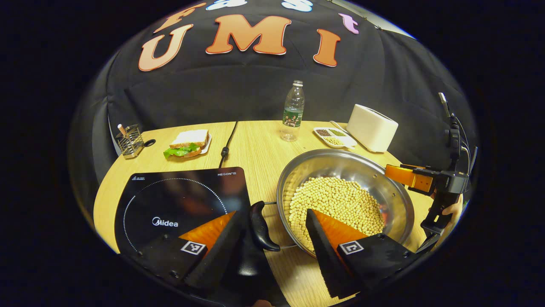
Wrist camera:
Is the plate at (206,146) less than 30 in from the camera? Return a boolean.
=> True
Is the steel pot at (374,170) less than 14 in from the camera? Return a boolean.
=> True
Is the point at (358,128) less than 32 in from the camera? Return a boolean.
=> True
Is the point at (335,103) less than 39 in from the camera? Return a boolean.
=> True
Is the point at (355,111) less than 30 in from the camera? Return a boolean.
=> True
